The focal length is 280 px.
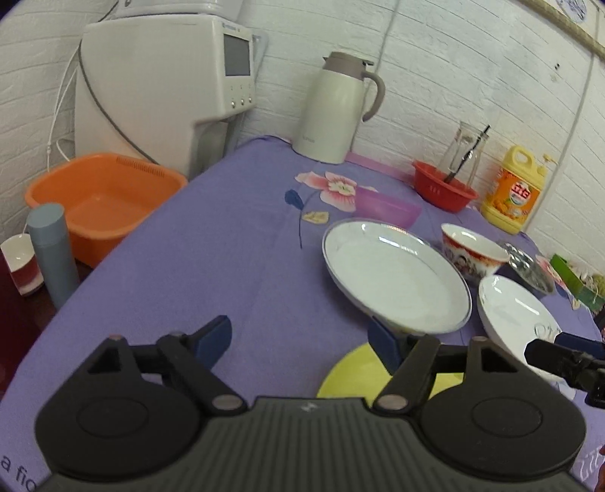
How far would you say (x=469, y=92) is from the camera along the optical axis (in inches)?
23.18

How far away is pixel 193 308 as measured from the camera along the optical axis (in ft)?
0.677

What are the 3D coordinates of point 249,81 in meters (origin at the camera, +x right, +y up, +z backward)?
(-0.153, 0.414, -0.586)

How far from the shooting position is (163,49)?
0.397 metres

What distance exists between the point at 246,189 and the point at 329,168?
0.255m

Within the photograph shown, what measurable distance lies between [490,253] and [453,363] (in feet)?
1.188

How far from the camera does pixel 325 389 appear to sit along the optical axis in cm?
17.5

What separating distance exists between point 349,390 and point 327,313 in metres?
0.081

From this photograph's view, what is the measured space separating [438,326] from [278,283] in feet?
0.515

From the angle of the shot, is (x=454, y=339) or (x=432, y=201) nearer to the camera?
(x=454, y=339)

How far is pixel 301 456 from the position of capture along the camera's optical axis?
0.043 m

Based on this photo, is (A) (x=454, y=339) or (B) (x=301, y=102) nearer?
(A) (x=454, y=339)

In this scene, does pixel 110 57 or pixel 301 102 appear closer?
pixel 110 57

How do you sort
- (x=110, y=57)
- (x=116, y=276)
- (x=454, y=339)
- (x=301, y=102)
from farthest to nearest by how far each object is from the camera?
(x=301, y=102)
(x=110, y=57)
(x=454, y=339)
(x=116, y=276)

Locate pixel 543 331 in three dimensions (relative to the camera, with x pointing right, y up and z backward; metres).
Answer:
(0.335, -0.115, -0.294)

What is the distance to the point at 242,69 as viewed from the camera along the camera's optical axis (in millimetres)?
541

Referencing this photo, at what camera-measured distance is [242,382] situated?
0.171 meters

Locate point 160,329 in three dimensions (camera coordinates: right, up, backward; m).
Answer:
(-0.112, -0.057, -0.180)

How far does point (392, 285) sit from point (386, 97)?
0.569 metres

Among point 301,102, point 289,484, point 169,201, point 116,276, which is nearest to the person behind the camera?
point 289,484

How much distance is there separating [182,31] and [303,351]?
0.585 metres

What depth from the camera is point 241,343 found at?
19.6 cm

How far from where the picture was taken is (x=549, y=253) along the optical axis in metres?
0.805
